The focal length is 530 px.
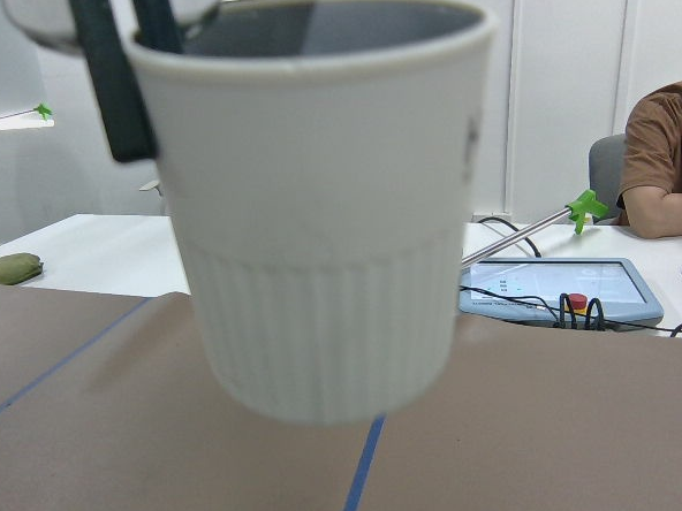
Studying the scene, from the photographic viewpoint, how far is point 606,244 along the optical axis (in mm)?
1123

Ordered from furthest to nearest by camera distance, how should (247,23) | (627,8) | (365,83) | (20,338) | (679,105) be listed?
(627,8), (679,105), (20,338), (247,23), (365,83)

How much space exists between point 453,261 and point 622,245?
1144 millimetres

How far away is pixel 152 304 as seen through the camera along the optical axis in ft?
2.502

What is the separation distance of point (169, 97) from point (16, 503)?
0.483 metres

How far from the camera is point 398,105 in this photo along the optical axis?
0.081m

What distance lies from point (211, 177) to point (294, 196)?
1.6 cm

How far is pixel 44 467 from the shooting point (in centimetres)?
47.2

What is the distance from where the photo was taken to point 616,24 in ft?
6.942

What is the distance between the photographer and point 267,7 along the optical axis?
12.5 cm

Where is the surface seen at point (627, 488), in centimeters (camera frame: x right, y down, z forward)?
(21.9, 17.9, 41.0)

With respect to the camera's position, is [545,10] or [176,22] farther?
[545,10]

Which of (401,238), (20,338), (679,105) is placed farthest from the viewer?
(679,105)

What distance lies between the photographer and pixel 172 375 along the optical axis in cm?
59.6

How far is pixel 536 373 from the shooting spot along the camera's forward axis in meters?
0.556

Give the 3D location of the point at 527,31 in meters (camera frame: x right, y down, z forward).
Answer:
(0.766, -0.924, 2.200)

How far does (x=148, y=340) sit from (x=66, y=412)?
0.474ft

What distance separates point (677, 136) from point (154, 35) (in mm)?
1368

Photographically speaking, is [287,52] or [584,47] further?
[584,47]

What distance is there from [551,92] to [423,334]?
2418mm

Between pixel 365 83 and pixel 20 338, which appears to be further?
pixel 20 338

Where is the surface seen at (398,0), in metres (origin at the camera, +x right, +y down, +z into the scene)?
(0.014, -0.061, 0.127)

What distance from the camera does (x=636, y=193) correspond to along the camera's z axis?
1.159 meters
